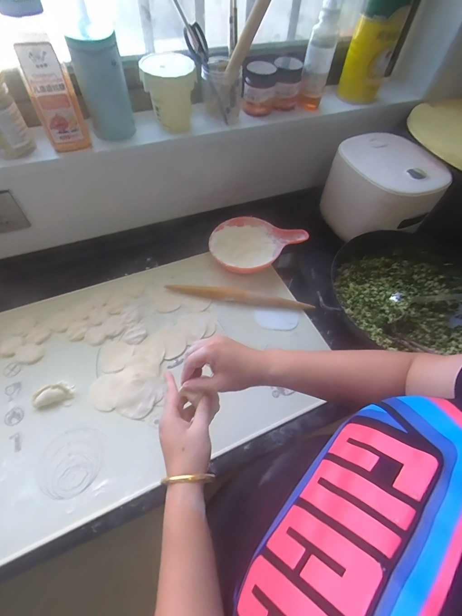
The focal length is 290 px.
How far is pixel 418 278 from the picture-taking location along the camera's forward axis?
0.686 metres

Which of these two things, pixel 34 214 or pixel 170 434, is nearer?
pixel 170 434

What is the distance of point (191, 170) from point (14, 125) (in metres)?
0.348

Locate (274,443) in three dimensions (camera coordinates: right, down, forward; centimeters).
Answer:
(7.5, 23.5, 50.0)

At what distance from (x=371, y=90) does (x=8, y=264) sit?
3.529 feet

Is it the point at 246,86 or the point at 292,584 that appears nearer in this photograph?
the point at 292,584

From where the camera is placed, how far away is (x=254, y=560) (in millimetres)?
206

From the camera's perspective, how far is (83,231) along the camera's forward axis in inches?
27.98

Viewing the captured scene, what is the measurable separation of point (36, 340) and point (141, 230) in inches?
15.24

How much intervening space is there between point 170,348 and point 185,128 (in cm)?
45.9

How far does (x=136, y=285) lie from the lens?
676 mm

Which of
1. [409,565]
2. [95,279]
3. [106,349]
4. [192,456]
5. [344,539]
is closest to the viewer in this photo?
[409,565]

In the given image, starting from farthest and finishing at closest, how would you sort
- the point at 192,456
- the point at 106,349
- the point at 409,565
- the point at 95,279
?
the point at 95,279 > the point at 106,349 > the point at 192,456 > the point at 409,565

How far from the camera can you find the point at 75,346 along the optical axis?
0.581m

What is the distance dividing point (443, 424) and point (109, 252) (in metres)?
0.825

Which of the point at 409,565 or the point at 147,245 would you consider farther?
the point at 147,245

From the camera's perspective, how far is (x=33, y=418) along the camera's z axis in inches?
20.06

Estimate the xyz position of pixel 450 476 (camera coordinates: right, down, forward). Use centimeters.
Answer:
(13.6, 10.4, 17.9)

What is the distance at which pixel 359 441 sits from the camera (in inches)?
9.09

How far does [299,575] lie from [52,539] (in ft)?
1.393

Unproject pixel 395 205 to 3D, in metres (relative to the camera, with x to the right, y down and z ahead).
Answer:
(0.365, -0.227, 0.642)

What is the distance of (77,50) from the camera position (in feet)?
1.602

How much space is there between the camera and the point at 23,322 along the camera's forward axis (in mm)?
605
